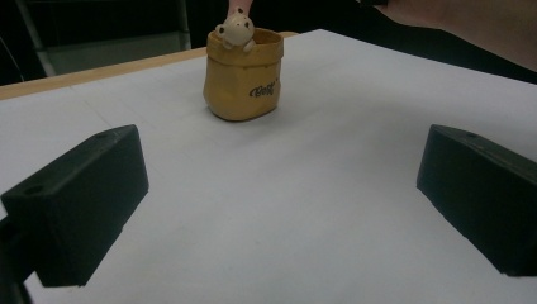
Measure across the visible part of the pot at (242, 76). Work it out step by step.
Actual span ~ 7.3 cm
Edges: (206, 61), (279, 67)
Span in pixels = sqrt((279 - 206)**2 + (67 - 61)**2) = 73 px
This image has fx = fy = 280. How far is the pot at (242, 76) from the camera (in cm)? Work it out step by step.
Depth = focal length * actual span / span in pixels = 280 * 7.3 / 73 = 28.0 cm
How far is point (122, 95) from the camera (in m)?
0.324
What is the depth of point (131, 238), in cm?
17.0
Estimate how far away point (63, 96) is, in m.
0.313
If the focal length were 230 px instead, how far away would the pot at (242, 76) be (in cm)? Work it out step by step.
Depth = focal length * actual span / span in pixels = 230 * 7.3 / 73 = 23.0 cm
